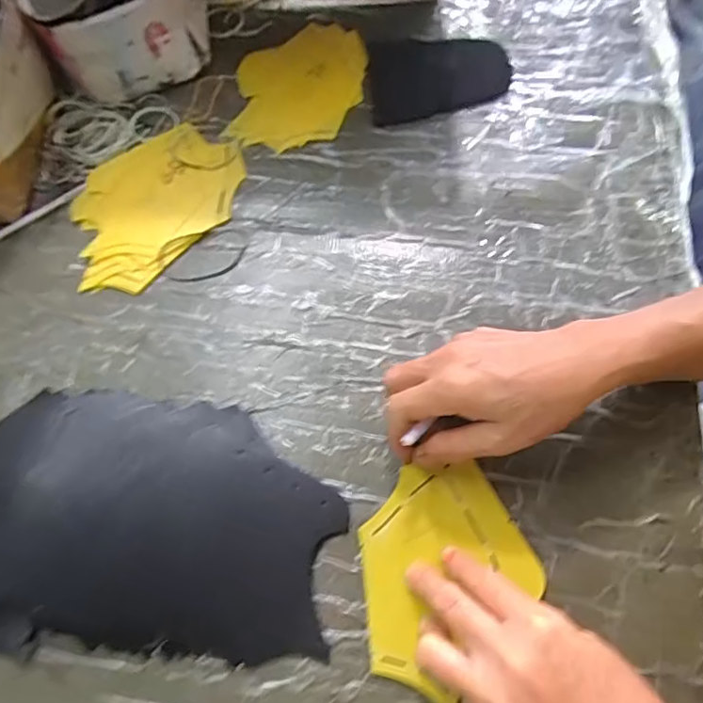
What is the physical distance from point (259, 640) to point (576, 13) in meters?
0.577

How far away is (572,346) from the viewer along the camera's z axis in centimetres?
29.9

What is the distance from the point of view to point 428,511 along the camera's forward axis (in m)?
0.333

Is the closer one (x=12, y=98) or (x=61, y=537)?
(x=61, y=537)

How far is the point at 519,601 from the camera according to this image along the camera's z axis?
10.17 inches

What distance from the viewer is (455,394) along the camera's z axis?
0.299 m

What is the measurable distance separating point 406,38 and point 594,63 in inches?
6.62

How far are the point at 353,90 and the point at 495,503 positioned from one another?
0.367 m

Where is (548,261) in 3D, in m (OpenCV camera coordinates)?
(0.148, -0.068, 0.403)

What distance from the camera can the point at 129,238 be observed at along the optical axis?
1.422 feet

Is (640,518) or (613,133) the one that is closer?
(640,518)

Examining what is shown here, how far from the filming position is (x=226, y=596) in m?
0.318

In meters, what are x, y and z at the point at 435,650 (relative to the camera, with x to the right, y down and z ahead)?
(0.041, 0.147, 0.258)

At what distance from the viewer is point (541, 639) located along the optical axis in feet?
0.781

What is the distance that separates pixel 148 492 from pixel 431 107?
0.391 metres

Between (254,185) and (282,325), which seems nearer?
(282,325)

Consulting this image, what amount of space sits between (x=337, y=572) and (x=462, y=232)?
0.264 m

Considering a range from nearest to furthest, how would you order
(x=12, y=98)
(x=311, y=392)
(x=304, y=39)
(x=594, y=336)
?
(x=594, y=336), (x=311, y=392), (x=12, y=98), (x=304, y=39)

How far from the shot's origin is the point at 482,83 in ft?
1.566

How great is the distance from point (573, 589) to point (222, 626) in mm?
208

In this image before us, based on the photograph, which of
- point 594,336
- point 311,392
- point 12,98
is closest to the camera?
point 594,336

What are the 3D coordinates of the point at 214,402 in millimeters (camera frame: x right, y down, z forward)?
(-96, 36, 379)

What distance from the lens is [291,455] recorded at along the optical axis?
35.8 centimetres
